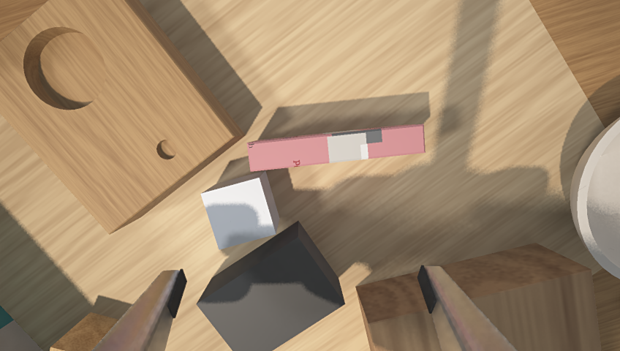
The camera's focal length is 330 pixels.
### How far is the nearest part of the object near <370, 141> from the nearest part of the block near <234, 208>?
approximately 0.4 cm

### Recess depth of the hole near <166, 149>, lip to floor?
approximately 0.3 cm

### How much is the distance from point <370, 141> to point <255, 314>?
approximately 9.6 cm

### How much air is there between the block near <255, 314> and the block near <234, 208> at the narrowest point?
approximately 0.7 cm

